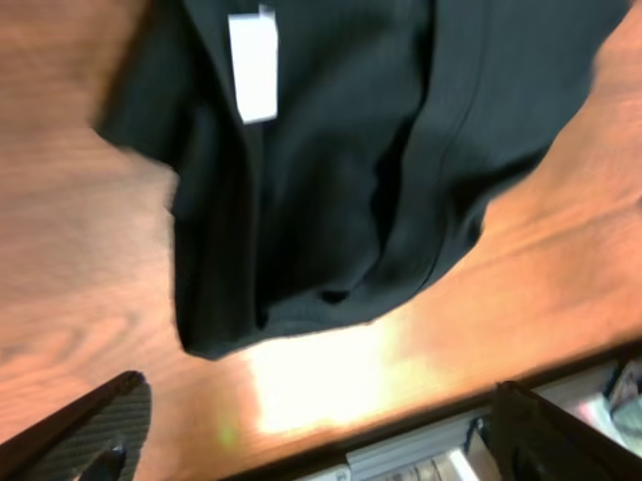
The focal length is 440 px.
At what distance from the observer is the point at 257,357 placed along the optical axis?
31.3cm

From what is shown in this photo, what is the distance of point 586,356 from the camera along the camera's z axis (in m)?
0.456

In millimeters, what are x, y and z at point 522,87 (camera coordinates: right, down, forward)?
(83, -63, 177)

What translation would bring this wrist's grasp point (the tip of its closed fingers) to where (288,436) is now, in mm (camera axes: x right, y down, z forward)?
(-28, 137, 282)

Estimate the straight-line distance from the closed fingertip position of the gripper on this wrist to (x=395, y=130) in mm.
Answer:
120

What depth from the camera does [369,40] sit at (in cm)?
15.6

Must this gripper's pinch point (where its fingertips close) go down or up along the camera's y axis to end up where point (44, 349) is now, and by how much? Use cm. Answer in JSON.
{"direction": "down", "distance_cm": 3.1}

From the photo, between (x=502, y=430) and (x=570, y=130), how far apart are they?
0.843 ft

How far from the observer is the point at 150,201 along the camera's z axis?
0.225m

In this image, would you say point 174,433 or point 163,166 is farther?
point 174,433

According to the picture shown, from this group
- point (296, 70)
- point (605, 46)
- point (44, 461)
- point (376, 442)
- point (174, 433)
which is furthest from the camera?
point (376, 442)

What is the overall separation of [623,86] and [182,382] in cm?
35.5

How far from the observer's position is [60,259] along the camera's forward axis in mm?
228

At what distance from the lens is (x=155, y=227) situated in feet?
0.770

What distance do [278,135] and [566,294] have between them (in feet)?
1.092

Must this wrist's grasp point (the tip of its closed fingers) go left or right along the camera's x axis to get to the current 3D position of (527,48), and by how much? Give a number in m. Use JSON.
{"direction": "right", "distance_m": 0.082}

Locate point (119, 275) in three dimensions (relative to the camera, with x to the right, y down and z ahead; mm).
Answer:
(-113, 20, 244)

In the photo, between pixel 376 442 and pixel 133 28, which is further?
pixel 376 442

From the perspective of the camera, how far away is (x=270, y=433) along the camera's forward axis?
368 millimetres

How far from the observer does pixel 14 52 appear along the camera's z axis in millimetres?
174

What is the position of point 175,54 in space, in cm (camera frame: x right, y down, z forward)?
(-6.0, -7.7, 17.8)

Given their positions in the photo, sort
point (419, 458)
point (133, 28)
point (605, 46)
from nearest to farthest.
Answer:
point (133, 28), point (605, 46), point (419, 458)

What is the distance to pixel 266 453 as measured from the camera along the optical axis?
382mm

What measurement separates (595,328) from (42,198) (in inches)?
18.84

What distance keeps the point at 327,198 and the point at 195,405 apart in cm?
22.5

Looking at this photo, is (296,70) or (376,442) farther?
(376,442)

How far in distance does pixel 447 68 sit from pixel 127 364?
255mm
